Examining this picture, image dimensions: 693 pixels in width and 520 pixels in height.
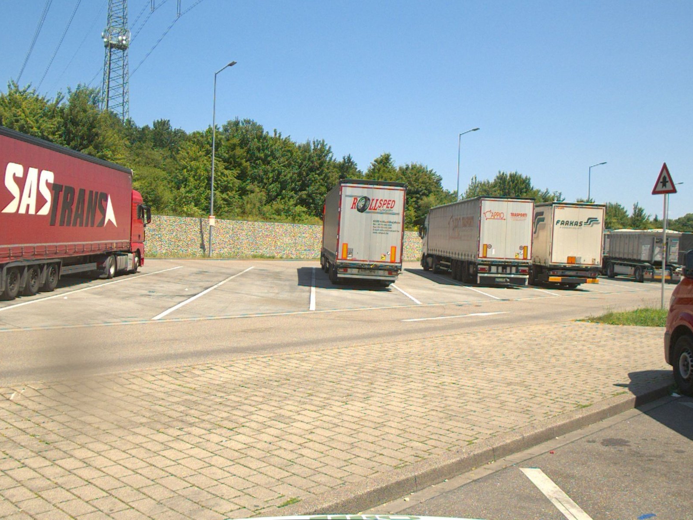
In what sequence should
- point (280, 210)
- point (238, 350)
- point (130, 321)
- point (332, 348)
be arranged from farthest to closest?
point (280, 210) → point (130, 321) → point (238, 350) → point (332, 348)

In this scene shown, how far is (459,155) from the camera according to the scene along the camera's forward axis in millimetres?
69564

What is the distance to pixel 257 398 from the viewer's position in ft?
21.8

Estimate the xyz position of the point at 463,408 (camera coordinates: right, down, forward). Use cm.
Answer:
(111, 134, 668)

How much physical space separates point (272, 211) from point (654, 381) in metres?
48.7

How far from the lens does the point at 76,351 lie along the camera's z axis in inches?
404

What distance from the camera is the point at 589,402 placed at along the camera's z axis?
7.15 meters

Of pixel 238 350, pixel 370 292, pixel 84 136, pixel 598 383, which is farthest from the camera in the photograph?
pixel 84 136

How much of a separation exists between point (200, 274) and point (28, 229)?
12.8 meters

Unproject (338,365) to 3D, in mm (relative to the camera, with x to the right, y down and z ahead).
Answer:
(-104, 1245, 8654)

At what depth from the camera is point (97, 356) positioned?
31.7 ft

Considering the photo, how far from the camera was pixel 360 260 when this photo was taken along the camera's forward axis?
87.6 ft

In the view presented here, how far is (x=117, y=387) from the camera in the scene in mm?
6968

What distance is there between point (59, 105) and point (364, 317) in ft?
113

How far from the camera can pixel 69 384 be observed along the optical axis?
22.5ft

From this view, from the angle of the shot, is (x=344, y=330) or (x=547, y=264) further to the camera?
(x=547, y=264)

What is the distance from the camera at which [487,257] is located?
32.3m

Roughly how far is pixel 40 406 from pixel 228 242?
44.0m

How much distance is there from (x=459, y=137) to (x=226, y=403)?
65.4 metres

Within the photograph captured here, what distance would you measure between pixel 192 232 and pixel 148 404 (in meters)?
42.3

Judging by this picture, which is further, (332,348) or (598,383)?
(332,348)

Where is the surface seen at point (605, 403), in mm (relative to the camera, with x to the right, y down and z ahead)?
(2612, 1383, 7146)

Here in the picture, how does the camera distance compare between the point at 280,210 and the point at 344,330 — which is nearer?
the point at 344,330
